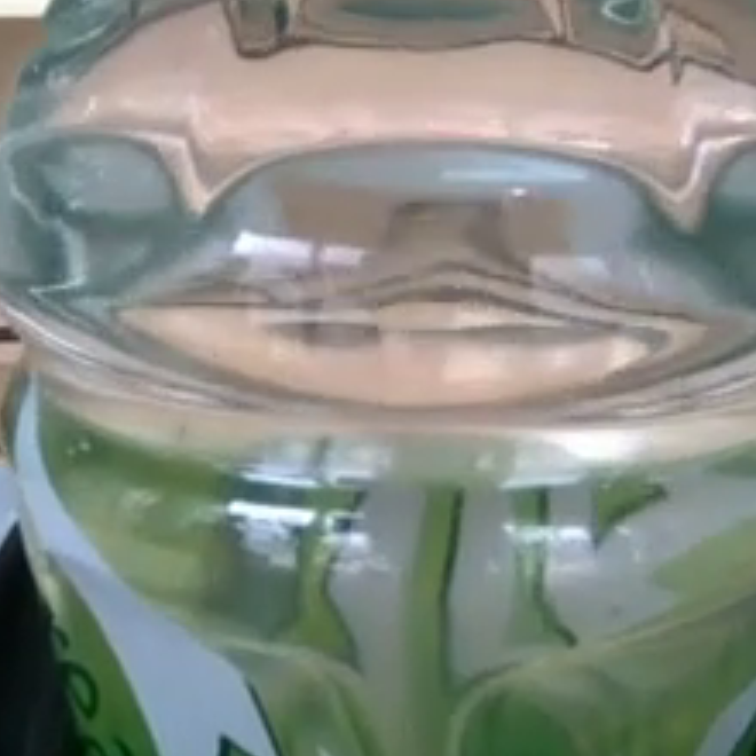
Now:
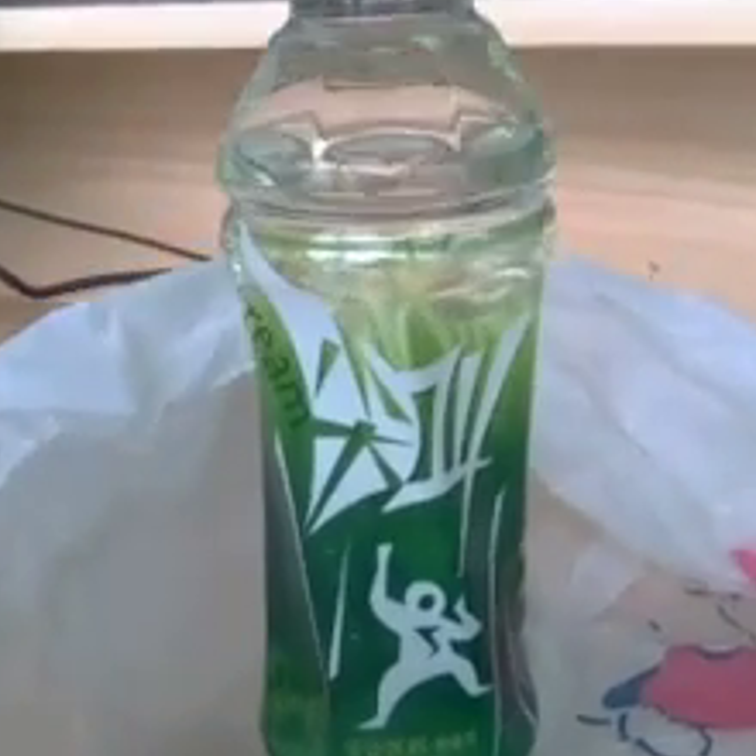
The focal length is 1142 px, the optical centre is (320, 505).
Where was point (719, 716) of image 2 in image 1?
out of view
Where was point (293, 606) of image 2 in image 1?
out of view
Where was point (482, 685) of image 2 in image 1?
out of view
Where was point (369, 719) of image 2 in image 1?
out of view
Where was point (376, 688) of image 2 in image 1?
out of view
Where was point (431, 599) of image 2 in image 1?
out of view
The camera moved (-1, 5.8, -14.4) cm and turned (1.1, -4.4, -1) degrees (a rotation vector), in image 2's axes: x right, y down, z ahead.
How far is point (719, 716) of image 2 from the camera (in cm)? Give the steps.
Match in image 1: out of view, so can't triangulate
Estimated depth ≈ 33.1 cm
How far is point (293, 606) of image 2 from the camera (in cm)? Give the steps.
Match in image 1: out of view, so can't triangulate
Estimated depth ≈ 26.1 cm
